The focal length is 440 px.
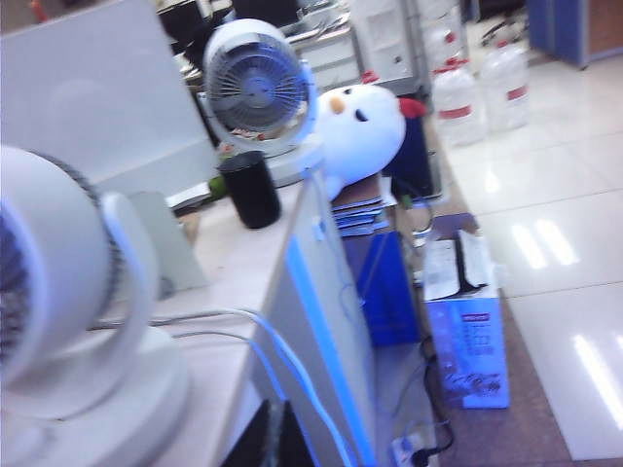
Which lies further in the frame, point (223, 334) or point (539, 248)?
point (539, 248)

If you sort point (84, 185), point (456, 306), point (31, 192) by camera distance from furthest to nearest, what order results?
point (456, 306) > point (84, 185) > point (31, 192)

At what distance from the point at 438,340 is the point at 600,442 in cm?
44.1

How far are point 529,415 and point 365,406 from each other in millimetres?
429

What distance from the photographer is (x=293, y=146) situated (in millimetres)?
985

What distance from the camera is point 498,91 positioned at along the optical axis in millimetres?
2951

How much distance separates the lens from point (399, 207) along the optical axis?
1.489m

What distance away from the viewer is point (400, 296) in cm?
144.4

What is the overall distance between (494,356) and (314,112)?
0.747 metres

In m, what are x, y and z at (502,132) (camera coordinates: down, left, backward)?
(-0.655, -1.222, -2.928)

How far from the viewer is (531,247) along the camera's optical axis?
1.799 meters

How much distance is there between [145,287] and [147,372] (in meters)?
0.094

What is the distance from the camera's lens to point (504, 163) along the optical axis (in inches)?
99.71

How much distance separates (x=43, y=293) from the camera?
0.322m

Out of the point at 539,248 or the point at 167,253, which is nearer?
the point at 167,253

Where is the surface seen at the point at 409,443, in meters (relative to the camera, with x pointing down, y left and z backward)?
(0.560, -0.244, -1.180)

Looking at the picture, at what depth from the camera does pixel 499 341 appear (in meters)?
1.088

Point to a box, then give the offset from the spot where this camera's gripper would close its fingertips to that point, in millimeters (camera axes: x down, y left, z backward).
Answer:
[466, 330], offset (205, -378, -1000)
